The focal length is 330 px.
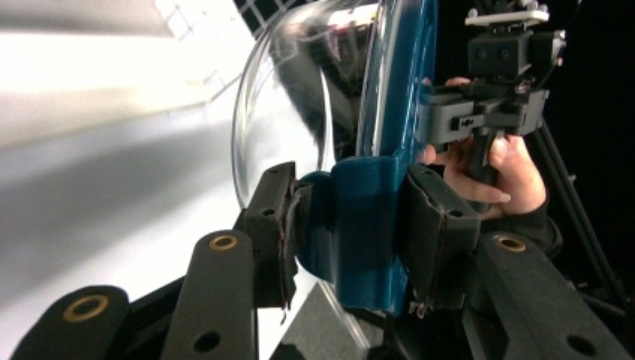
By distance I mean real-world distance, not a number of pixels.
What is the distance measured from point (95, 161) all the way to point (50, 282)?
94 mm

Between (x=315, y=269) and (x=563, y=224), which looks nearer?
(x=315, y=269)

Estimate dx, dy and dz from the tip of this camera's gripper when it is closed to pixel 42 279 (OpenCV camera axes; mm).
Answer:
(-180, 54, 86)

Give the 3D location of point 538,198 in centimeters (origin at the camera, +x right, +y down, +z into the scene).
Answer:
(20.1, 1.7, 29.4)

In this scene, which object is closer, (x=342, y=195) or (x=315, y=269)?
(x=342, y=195)

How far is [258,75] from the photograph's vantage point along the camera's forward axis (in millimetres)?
154

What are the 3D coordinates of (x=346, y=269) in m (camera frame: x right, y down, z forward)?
(0.009, 0.028, 0.102)

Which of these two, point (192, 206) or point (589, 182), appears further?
point (589, 182)

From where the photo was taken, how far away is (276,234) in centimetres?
7.5

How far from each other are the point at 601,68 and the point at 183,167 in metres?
1.114

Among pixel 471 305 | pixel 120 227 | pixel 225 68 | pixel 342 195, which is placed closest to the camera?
pixel 471 305

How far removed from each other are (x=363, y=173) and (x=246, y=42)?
0.474 m

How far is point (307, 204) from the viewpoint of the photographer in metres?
0.101

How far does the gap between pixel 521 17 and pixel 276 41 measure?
195mm

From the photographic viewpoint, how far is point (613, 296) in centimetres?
102.8

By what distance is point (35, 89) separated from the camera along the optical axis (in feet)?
0.736

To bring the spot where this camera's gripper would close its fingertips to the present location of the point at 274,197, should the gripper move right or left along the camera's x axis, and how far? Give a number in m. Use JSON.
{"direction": "left", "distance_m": 0.021}

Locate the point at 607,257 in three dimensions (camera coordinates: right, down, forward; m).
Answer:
(0.912, 0.242, 1.016)

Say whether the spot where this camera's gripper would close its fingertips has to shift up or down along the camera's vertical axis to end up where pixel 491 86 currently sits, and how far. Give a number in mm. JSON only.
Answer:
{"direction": "up", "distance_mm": 83}

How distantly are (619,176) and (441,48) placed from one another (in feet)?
2.089

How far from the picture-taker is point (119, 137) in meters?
0.275

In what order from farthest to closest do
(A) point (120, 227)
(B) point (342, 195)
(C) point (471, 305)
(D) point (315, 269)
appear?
(A) point (120, 227) → (D) point (315, 269) → (B) point (342, 195) → (C) point (471, 305)

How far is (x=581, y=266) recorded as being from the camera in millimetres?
1056

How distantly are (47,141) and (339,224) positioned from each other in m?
0.242

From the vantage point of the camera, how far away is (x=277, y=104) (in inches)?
6.48

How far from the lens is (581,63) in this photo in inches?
35.42

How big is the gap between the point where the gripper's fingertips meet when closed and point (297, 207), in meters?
0.027
